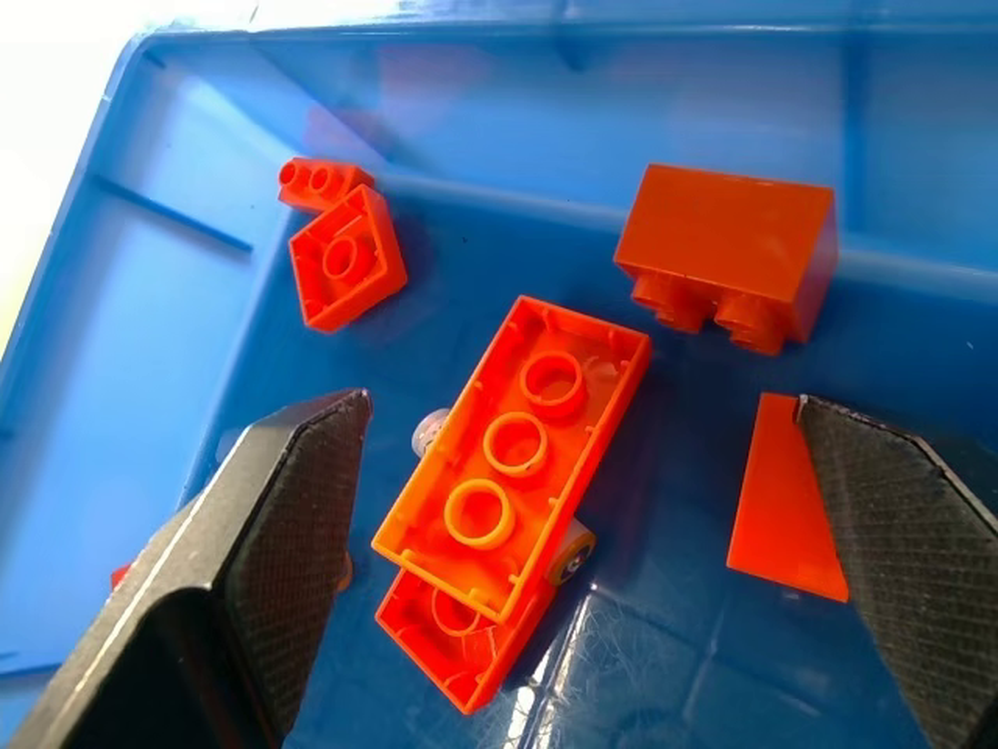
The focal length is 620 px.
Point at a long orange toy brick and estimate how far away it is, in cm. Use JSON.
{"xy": [476, 523], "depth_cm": 13.0}
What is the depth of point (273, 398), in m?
0.201
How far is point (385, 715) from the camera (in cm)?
15.2
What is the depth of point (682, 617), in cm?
12.4
